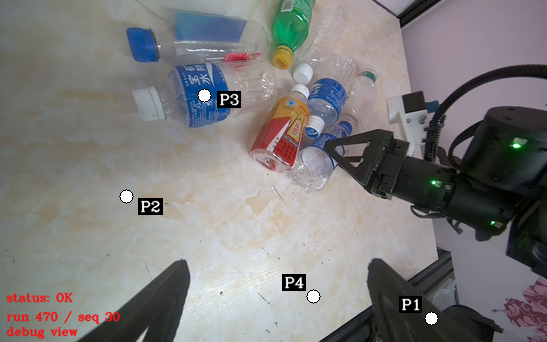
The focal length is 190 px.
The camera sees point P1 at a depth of 6.1 cm.
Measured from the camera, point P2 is 20.5 cm away.
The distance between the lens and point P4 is 31.2 cm.
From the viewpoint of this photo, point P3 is 20.1 cm away.
